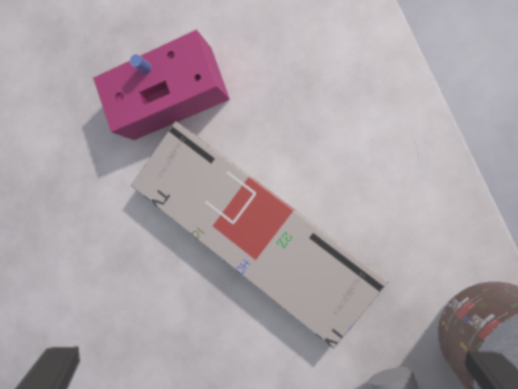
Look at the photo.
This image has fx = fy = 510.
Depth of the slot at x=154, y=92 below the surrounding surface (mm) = 15
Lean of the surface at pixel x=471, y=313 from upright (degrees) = 0
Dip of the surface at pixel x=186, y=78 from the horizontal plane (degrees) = 0
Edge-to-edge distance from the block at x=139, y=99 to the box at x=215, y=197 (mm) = 6
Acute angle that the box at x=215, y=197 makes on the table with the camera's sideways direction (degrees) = 37
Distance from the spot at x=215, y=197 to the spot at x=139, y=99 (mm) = 90
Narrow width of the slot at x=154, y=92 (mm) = 10
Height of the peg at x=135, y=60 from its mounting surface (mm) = 20
